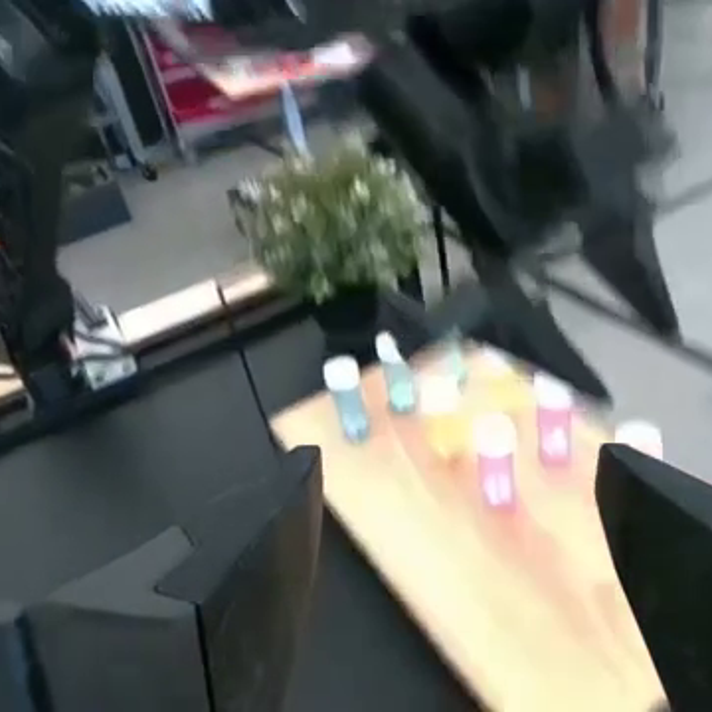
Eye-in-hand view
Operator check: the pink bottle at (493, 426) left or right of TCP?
right
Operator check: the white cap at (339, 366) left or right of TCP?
left
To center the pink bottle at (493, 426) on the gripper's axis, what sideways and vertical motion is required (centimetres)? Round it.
right: 5 centimeters, then down: 13 centimeters
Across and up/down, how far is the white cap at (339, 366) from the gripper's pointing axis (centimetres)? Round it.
left: 6 centimeters, then down: 12 centimeters
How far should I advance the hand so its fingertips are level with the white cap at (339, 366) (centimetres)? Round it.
approx. 36 centimeters
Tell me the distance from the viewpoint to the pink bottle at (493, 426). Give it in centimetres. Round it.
approx. 41 centimeters
